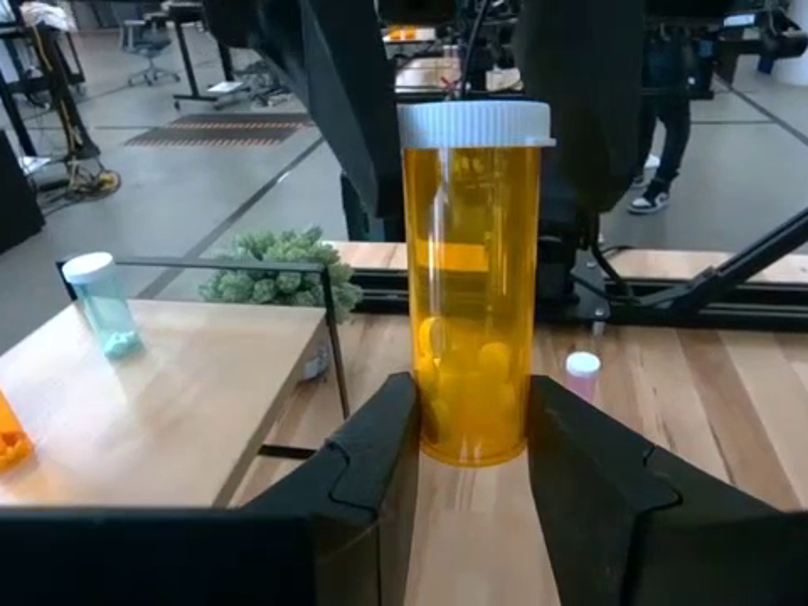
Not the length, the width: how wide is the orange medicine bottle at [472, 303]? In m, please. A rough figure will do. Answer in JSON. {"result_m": 0.02}
